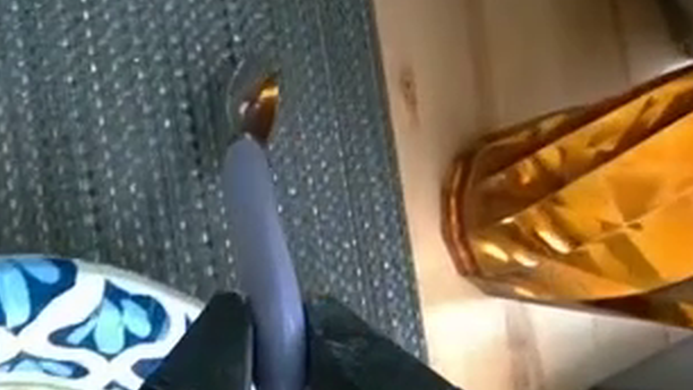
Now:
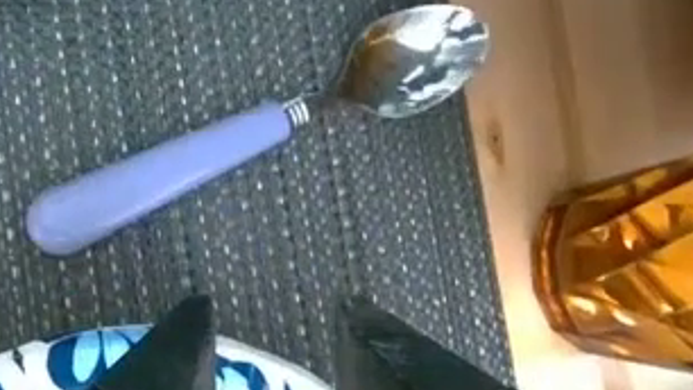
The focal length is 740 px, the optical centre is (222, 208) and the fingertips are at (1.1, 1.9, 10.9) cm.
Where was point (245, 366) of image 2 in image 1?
[145, 299]
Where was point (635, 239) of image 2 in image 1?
[532, 177]
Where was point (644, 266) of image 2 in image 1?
[543, 208]
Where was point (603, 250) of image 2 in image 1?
[507, 193]
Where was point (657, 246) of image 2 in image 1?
[556, 187]
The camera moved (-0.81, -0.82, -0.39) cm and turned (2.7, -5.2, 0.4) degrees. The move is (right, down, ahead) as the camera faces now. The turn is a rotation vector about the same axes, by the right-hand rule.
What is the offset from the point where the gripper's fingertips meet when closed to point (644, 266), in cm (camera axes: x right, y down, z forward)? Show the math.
Same point in image 1: (543, 208)
Lens distortion: small
With the camera's turn undone = (543, 208) rotated by (-2.7, 5.2, -0.4) degrees = (627, 241)
Disparity in y = 241 − 266 = -25 px
Pixels from centre = 241 − 208 = 33 px
Depth = (focal length × move down − pixels from centre × move ahead) / disparity = (740 × (-0.82) − 33 × (-0.39)) / (-25) = (-606.8 − (-12.87)) / (-25) = -593.93 / (-25) = 23.8 cm
Right of the camera = (x − centre x) × depth / focal length = (644 − 222) × 23.8 / 740 = 13.6 cm
Down from the camera = (y − centre y) × depth / focal length = (266 − 208) × 23.8 / 740 = 1.9 cm
Offset = (right, down, depth) − fingertips = (13.6, 1.9, 23.8) − (1.1, 1.9, 10.9) = (12.5, 0.0, 12.9) cm
Between the fingers? no
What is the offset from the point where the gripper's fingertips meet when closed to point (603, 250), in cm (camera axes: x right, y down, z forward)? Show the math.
Same point in image 1: (507, 193)
Lens distortion: small
With the camera's turn undone = (507, 193) rotated by (-2.7, 5.2, -0.4) degrees = (587, 226)
Disparity in y = 226 − 250 = -24 px
Pixels from centre = 226 − 208 = 18 px
Depth = (focal length × move down − pixels from centre × move ahead) / disparity = (740 × (-0.82) − 18 × (-0.39)) / (-24) = (-606.8 − (-7.02)) / (-24) = -599.78 / (-24) = 25.0 cm
Right of the camera = (x − centre x) × depth / focal length = (603 − 222) × 25.0 / 740 = 12.9 cm
Down from the camera = (y − centre y) × depth / focal length = (250 − 208) × 25.0 / 740 = 1.4 cm
Offset = (right, down, depth) − fingertips = (12.9, 1.4, 25.0) − (1.1, 1.9, 10.9) = (11.8, -0.5, 14.1) cm
Between the fingers? no
